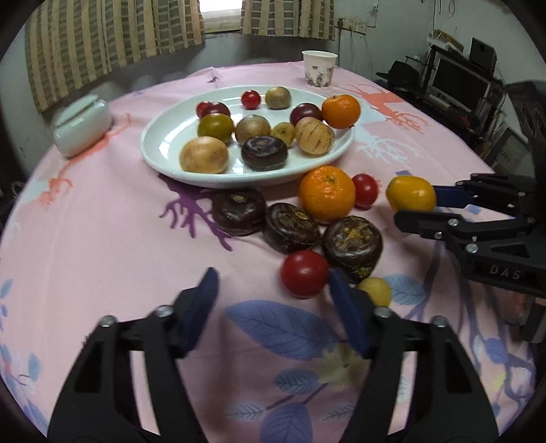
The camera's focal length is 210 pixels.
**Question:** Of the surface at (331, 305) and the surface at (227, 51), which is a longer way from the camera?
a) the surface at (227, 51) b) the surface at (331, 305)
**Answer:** a)

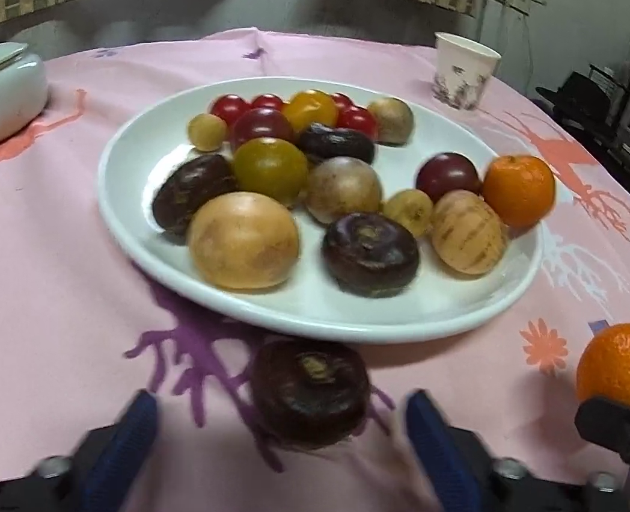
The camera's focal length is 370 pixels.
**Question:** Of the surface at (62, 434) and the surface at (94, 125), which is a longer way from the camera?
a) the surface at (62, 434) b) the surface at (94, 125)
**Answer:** b)

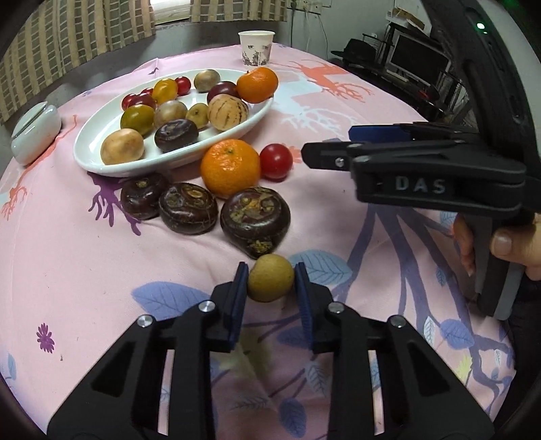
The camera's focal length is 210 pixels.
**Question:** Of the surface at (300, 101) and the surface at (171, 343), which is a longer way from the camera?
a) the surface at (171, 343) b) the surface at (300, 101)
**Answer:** b)

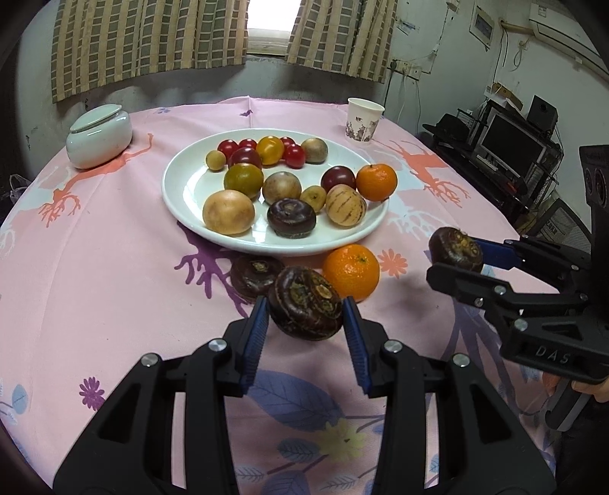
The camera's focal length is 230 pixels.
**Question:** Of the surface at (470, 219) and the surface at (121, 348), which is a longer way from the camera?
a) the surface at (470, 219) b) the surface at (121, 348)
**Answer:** a)

